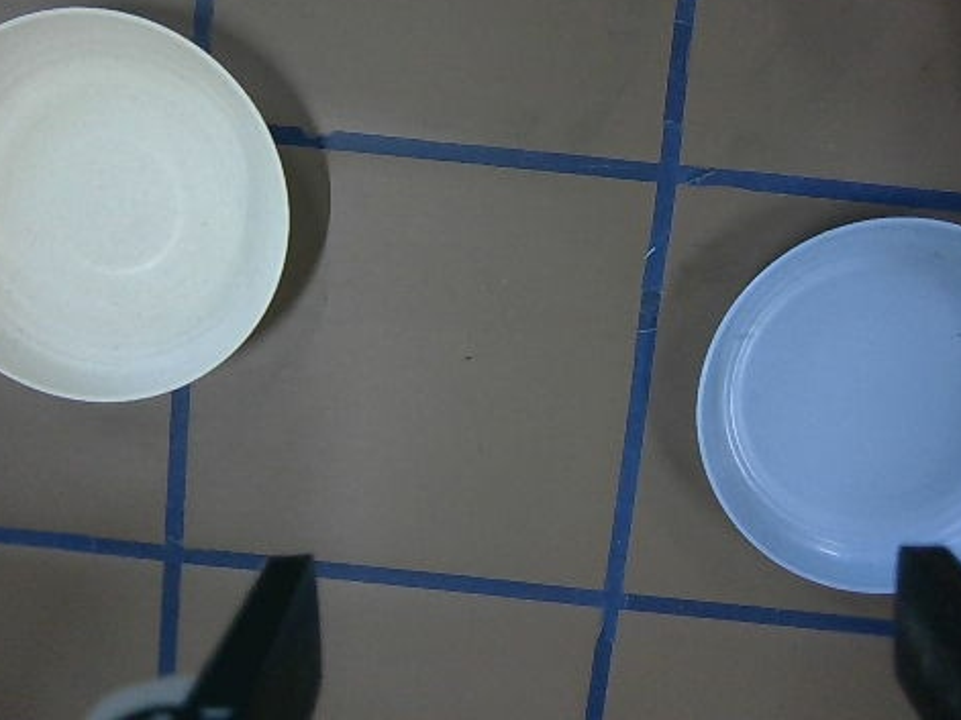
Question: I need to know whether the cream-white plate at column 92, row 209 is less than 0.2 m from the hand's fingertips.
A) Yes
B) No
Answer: B

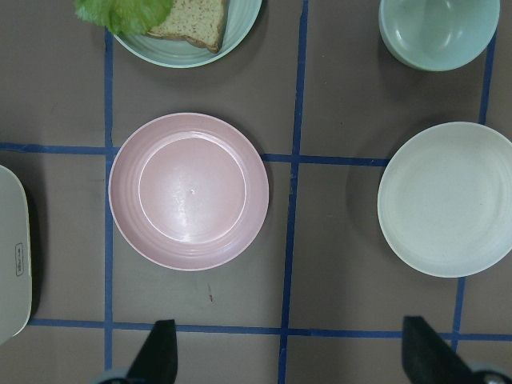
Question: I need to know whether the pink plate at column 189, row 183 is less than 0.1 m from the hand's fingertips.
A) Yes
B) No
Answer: B

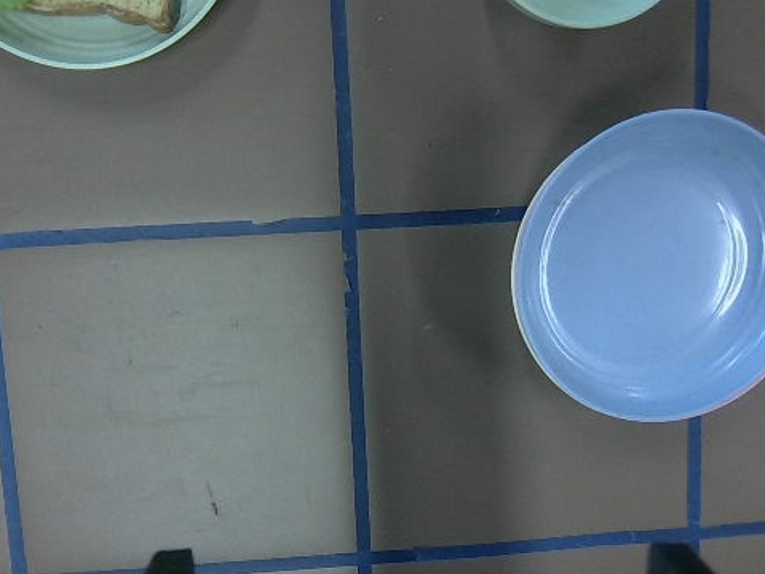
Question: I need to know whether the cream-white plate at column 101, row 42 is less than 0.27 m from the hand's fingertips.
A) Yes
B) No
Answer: B

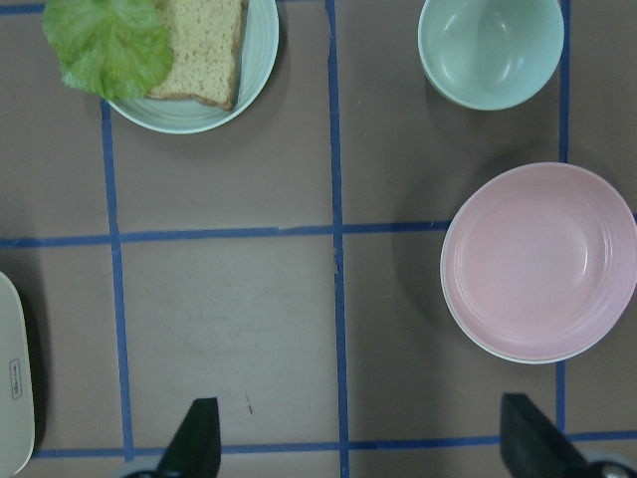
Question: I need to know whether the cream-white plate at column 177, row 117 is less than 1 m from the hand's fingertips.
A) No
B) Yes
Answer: B

